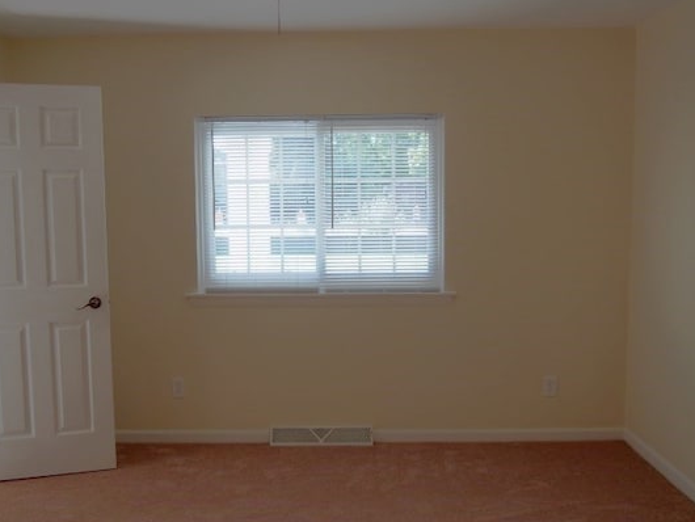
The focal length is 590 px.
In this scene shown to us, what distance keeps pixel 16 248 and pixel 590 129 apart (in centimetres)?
336

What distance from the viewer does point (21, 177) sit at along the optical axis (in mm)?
3124

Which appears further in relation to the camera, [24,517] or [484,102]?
[484,102]

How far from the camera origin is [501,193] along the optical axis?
12.0 ft

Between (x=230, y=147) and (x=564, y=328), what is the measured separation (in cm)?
236

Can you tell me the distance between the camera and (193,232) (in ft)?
12.0

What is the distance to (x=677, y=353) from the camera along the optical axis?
3162 mm

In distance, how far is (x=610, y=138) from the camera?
3633mm

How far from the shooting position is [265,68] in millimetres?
3606

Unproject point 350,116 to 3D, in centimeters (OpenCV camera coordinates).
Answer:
(2, -88, 364)

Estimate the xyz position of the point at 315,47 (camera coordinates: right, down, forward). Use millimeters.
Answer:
(-195, -1278, 3599)

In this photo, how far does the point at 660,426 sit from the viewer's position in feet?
10.9

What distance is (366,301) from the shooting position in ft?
12.1

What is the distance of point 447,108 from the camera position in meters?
3.62

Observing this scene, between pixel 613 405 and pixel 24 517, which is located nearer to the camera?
pixel 24 517

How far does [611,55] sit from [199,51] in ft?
8.07

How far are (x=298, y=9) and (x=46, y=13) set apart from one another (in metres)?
1.35

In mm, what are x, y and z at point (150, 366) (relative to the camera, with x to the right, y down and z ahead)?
(-1254, 671, 3706)

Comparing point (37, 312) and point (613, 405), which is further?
point (613, 405)

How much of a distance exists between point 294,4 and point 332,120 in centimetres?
74

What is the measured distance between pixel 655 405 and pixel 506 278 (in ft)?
3.55
